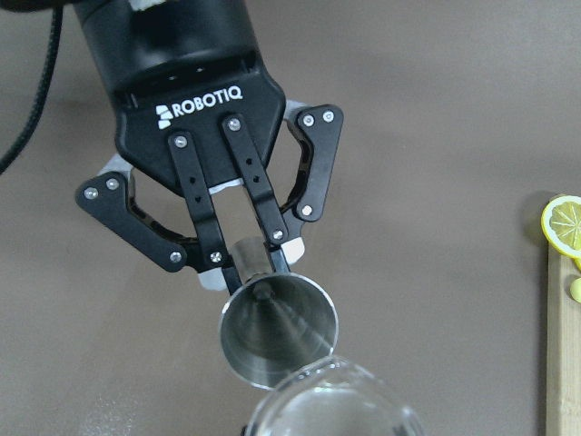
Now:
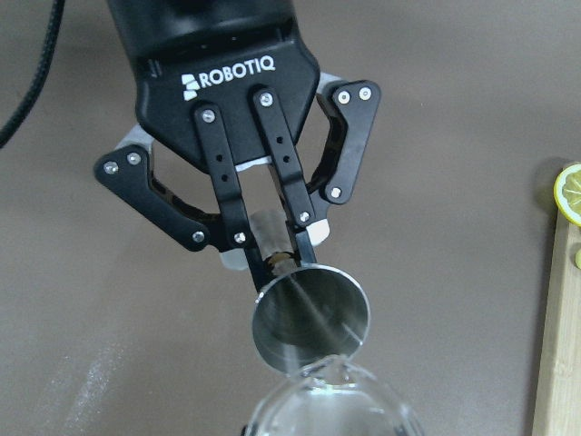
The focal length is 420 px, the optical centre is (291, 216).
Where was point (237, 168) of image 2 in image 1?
[210, 190]
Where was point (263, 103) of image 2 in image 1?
[232, 127]
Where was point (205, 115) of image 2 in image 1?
[178, 141]
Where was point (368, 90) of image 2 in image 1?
[330, 113]
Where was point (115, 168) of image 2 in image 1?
[95, 193]
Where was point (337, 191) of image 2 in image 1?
[308, 209]
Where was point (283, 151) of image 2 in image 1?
[253, 172]
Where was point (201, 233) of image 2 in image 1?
[178, 254]
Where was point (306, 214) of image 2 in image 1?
[279, 232]
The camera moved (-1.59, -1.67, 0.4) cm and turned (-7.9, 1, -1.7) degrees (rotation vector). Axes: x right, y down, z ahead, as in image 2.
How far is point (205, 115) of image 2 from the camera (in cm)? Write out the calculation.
Match in image 1: (178, 141)
Lens distortion: small
With the camera's turn undone = (178, 141) rotated by (7.9, -1, 1.7) degrees = (169, 75)
Parallax in y = 75 - 115 = -40 px
Pixels from centre = 75 - 216 = -141 px
Depth = (focal length * move down - pixels from centre * move ahead) / parallax = (420 * (-1.67) - (-141) * 0.4) / (-40) = (-701.4 - (-56.4)) / (-40) = -645 / (-40) = 16.1 cm
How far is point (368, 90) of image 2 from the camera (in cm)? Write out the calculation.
Match in image 1: (330, 113)
Lens distortion: small
With the camera's turn undone = (330, 113) rotated by (7.9, -1, 1.7) degrees = (328, 50)
Parallax in x = 328 - 368 = -40 px
Pixels from centre = 328 - 291 = 37 px
Depth = (focal length * move right - pixels from centre * move ahead) / parallax = (420 * (-1.59) - 37 * 0.4) / (-40) = (-667.8 - 14.8) / (-40) = -682.6 / (-40) = 17.1 cm
